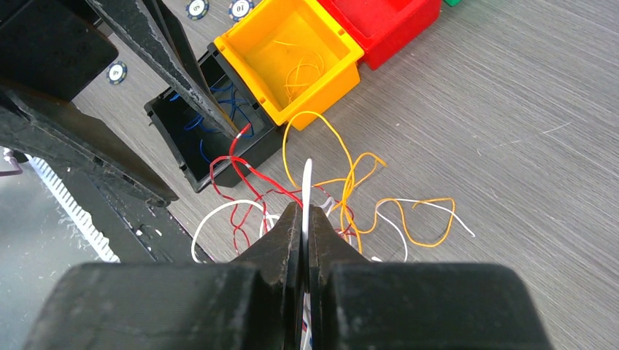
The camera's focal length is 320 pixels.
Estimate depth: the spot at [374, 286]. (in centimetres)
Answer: The depth is 3.3 cm.
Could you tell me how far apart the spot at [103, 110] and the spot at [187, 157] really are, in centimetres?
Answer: About 25.6 cm, straight-line.
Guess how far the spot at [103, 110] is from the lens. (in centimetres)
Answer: About 51.9 cm from the camera.
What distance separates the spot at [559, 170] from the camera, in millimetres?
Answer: About 333 mm from the camera.
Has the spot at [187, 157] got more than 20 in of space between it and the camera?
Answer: no
